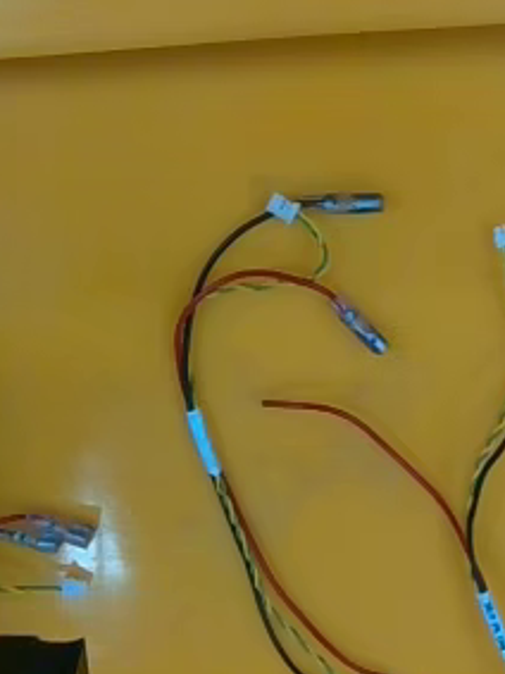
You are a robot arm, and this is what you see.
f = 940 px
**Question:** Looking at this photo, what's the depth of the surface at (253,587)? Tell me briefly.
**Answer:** Estimated at 32.3cm.

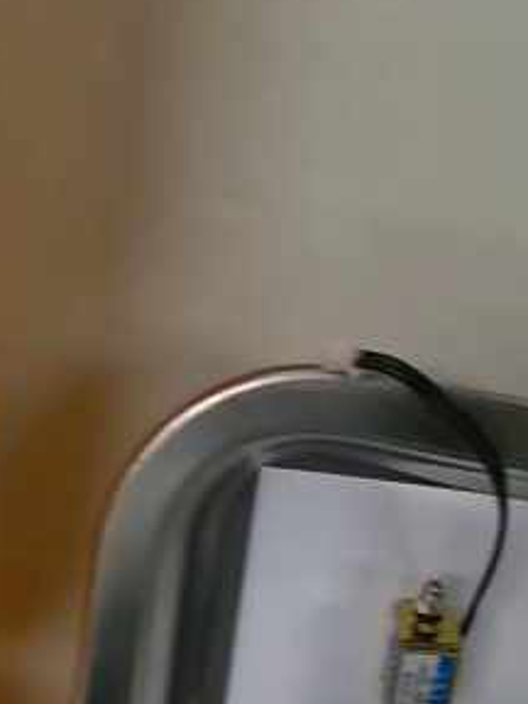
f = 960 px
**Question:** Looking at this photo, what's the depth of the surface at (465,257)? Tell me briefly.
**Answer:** Estimated at 19.1cm.

